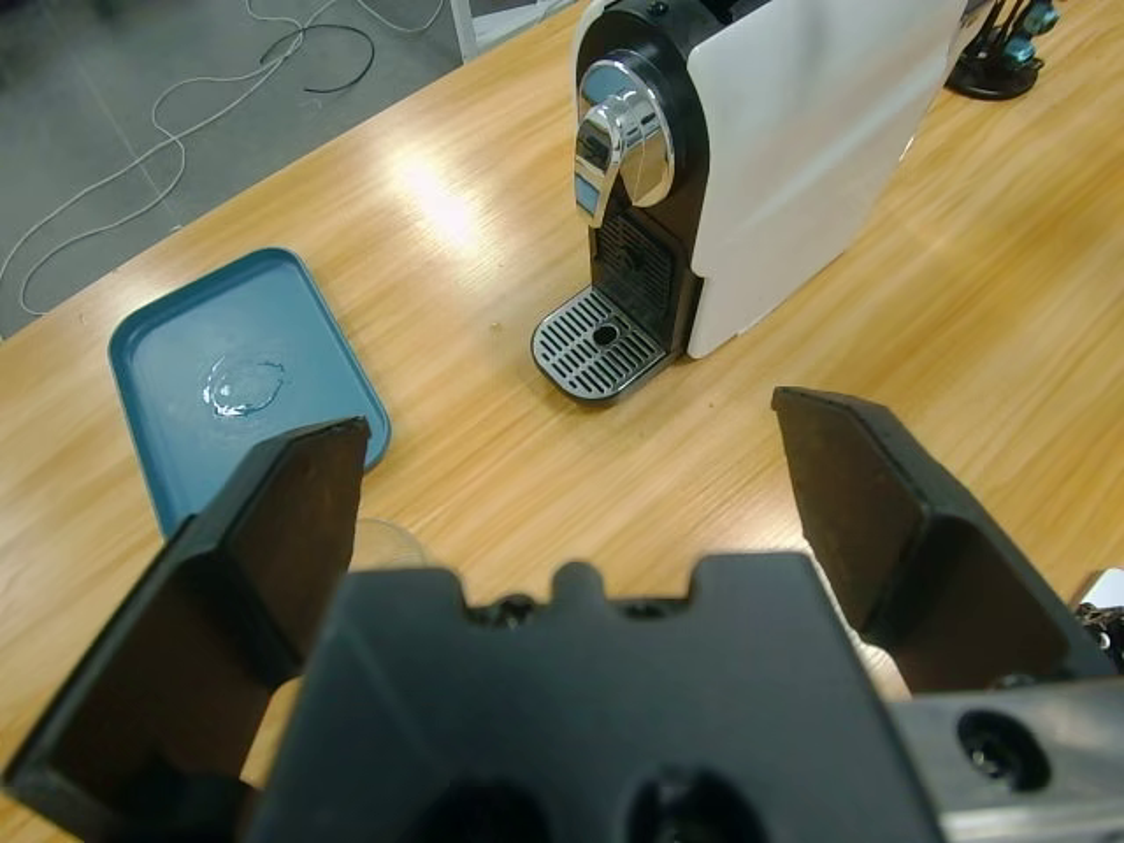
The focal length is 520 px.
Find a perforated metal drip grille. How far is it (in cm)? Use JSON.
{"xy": [594, 352], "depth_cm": 37.5}
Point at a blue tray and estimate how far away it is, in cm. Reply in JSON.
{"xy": [239, 359], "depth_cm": 41.8}
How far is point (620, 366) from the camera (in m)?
0.371
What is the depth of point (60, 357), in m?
0.431
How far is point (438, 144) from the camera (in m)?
0.497
